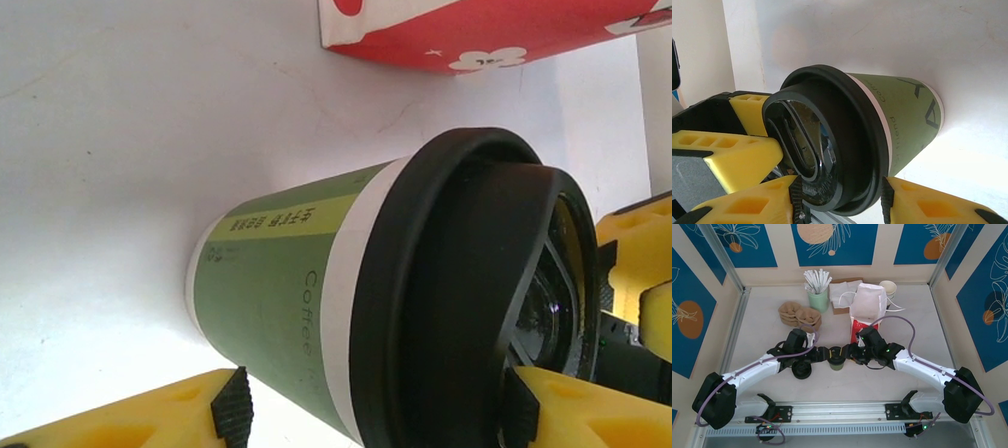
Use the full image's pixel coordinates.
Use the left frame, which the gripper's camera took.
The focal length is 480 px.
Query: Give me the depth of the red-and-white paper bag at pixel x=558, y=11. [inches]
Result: 6.7
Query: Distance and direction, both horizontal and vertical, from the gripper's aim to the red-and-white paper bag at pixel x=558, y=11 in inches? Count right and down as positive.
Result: +2.7, -2.5
